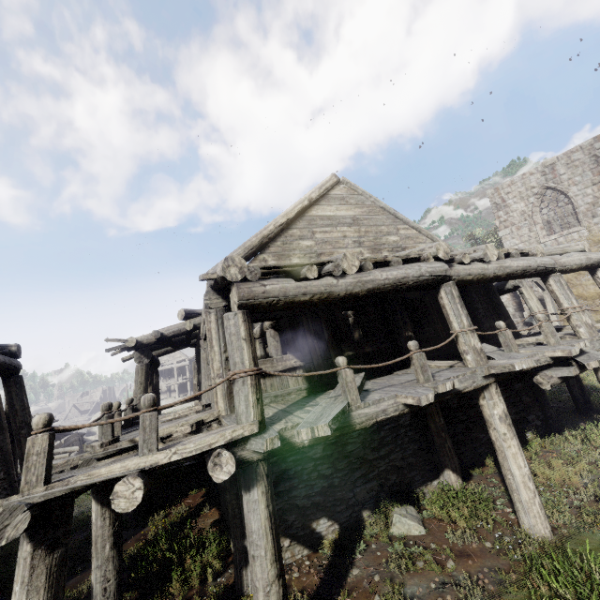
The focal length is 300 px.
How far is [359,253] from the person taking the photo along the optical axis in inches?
354

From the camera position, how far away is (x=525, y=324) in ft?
40.3

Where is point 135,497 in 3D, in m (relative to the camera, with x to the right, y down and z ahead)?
(-1.71, 2.05, 3.12)

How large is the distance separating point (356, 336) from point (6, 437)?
570 inches

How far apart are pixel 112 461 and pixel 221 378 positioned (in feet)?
7.02

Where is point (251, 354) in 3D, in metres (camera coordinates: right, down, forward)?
(-0.72, 0.82, 4.49)

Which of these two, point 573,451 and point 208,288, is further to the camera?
point 573,451

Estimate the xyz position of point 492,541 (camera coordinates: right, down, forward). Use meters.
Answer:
(3.37, 4.23, 5.25)

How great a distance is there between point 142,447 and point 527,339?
1019 cm

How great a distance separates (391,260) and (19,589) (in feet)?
22.5

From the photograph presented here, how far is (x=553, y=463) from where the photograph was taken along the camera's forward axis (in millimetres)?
7020

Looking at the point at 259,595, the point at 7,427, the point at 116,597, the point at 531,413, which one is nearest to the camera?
the point at 259,595

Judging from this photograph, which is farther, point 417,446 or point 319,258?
point 319,258

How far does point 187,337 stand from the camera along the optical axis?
12242 mm

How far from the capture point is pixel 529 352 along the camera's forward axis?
682 cm

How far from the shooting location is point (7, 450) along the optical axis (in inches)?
452

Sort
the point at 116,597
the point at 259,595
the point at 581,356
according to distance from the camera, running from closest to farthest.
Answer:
the point at 259,595 → the point at 116,597 → the point at 581,356

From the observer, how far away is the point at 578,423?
9.49m

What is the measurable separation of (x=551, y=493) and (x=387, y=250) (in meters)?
6.86

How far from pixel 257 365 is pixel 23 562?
310cm

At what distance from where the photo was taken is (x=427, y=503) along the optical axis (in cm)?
673

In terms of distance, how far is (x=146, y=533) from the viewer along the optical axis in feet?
25.2

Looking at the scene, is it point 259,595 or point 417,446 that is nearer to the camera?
point 259,595
